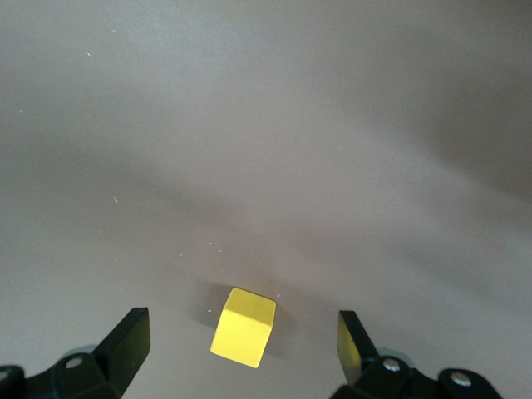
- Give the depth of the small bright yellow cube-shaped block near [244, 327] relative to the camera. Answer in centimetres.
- around 29.8 centimetres
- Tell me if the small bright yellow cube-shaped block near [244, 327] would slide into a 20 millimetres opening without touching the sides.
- no
